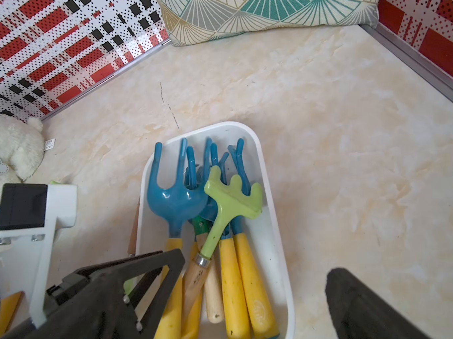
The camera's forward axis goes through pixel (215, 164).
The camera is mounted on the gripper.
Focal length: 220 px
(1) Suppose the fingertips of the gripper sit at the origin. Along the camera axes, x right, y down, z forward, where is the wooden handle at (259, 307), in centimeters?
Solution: (3.9, 8.9, 13.3)
